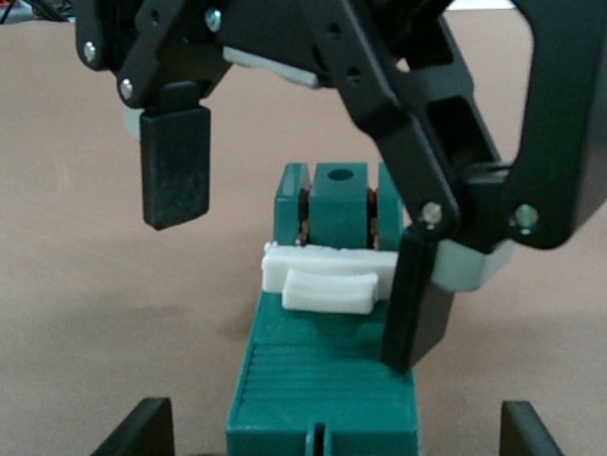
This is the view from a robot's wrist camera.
Q1. how long is the white lever actually, not in the image
(Unit: millimeters) Return JSON.
A1. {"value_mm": 24}

Q2. What's the depth to the white lever? (Unit: millimeters) Return JSON.
A2. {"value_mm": 142}

